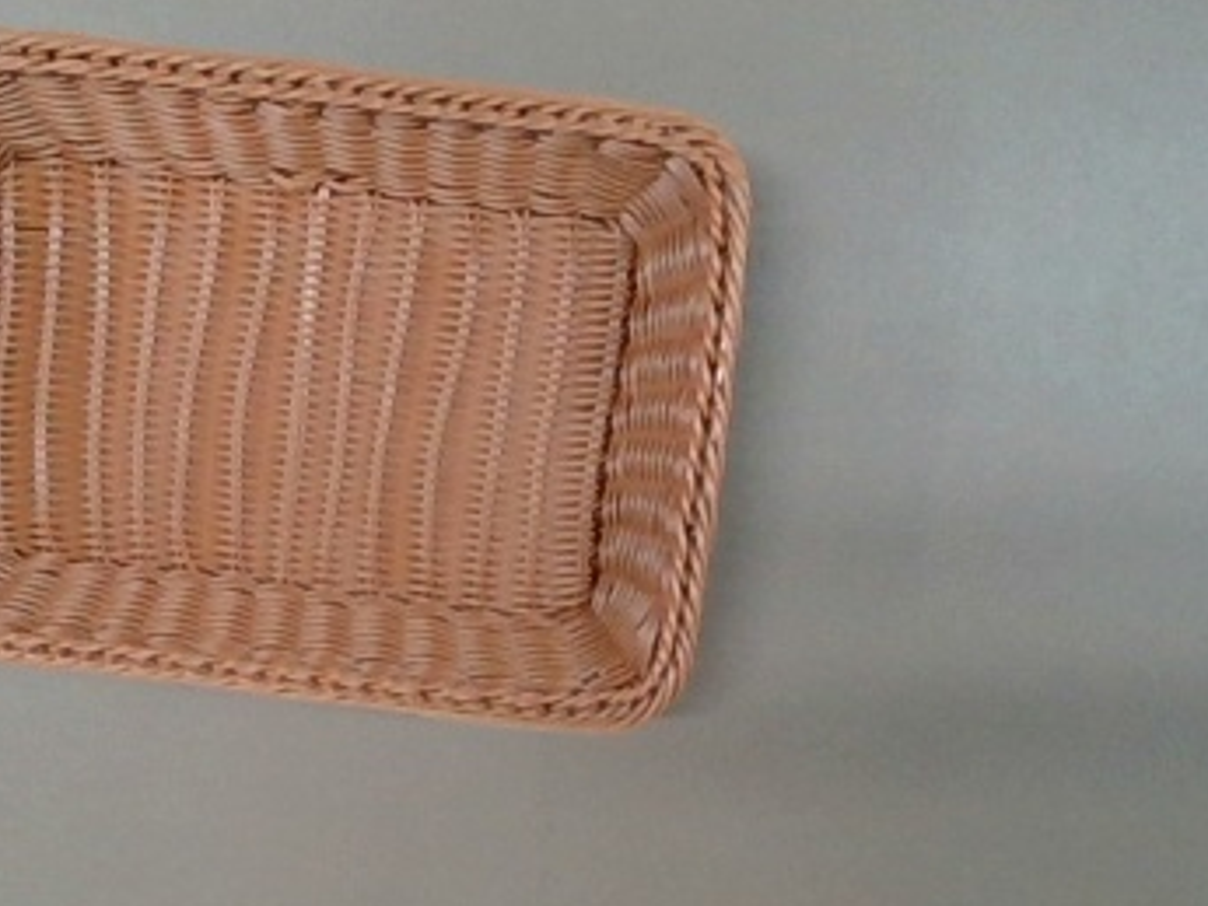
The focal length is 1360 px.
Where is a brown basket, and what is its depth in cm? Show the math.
Position in the image: (278, 376)
Endpoints: (249, 686), (321, 67)
Apparent size = √((321 − 249)² + (686 − 67)²) = 623 px
Actual size ≈ 24.4 cm
Depth = focal length × actual size / apparent size = 1360 × 24.4 / 623 = 53.3 cm
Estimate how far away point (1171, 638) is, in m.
0.608
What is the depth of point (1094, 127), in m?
0.581
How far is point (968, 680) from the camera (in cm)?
61.1
